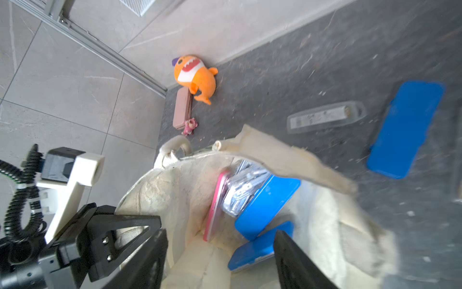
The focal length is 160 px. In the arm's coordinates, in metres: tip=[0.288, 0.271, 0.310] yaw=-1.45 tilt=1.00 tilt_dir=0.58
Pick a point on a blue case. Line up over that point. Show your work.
Blue case: pixel (273, 195)
Spot straight below the gripper: (309, 222)
Offset right in the picture ~ -0.036 m
Offset up in the picture ~ 0.043 m
Picture right, in the arm's axes = (cos(yaw), sin(yaw)) = (cos(-1.45), sin(-1.45)) = (0.121, -0.993)
Picture up, in the arm's axes = (-sin(yaw), cos(yaw)) = (0.993, 0.121)
Move = offset right * picture right + offset up * picture up = -0.036 * (0.121, -0.993) + 0.043 * (0.993, 0.121) = (0.038, 0.041) m
Goal = tip + move = (0.288, 0.271) + (0.038, 0.041) = (0.326, 0.312) m
Length of the move = sqrt(0.038**2 + 0.041**2) = 0.056 m
Lined up before moving (within 0.02 m)? 0.056 >= 0.02, so no
